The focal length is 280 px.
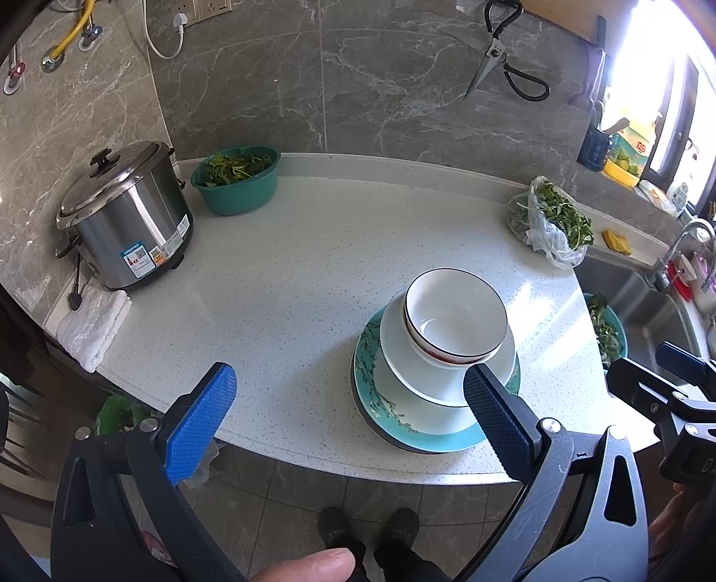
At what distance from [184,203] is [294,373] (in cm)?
36.5

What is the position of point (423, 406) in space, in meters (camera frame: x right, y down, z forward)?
(0.077, 0.120, 0.266)

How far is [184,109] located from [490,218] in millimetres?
762

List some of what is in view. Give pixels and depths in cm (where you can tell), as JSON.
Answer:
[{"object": "teal floral plate", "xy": [381, 403], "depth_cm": 26.9}, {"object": "steel rice cooker", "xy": [125, 220], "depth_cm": 29.9}, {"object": "folded white towel", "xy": [94, 323]}, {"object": "white plate", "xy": [394, 345], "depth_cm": 25.7}, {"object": "white counter", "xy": [291, 278], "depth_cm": 41.5}]

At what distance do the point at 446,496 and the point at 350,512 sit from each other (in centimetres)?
38.2

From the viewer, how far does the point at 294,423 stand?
0.284 meters

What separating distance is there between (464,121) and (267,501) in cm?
132.4

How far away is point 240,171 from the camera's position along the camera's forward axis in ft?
1.556

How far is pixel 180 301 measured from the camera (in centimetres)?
38.7

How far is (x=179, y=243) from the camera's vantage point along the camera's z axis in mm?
410

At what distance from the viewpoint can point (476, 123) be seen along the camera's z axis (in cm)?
43.2

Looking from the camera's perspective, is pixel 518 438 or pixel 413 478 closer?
pixel 518 438

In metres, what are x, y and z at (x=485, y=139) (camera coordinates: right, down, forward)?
(0.276, -0.313, 0.454)

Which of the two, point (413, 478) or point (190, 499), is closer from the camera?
point (413, 478)

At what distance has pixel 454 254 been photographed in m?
0.448

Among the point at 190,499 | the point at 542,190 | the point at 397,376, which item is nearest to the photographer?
the point at 397,376

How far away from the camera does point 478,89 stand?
0.372 metres

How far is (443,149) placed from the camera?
1.633 ft
